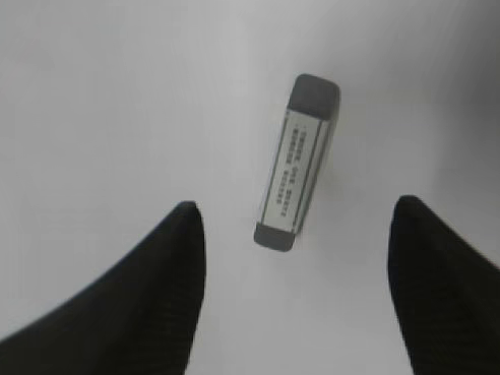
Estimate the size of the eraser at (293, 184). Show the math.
True span ~ 6.6 cm
Opposite edges: (277, 249), (320, 78)
Span in pixels = sqrt((320 - 277)**2 + (249 - 78)**2) = 176 px
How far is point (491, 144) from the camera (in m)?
0.173
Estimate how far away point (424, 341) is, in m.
0.096
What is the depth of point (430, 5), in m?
0.161
